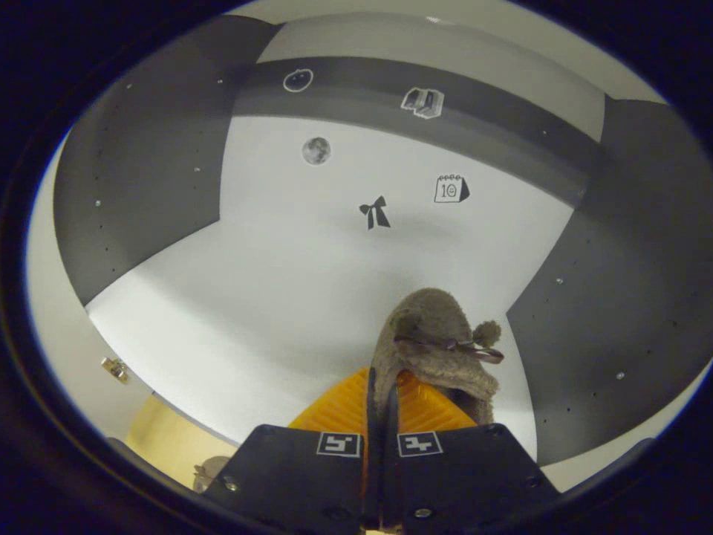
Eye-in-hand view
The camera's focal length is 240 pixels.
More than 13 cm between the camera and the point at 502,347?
yes
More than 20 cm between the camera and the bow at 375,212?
yes
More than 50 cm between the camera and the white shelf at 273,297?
no
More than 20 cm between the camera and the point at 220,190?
yes
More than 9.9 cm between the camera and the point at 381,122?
yes
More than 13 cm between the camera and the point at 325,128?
yes
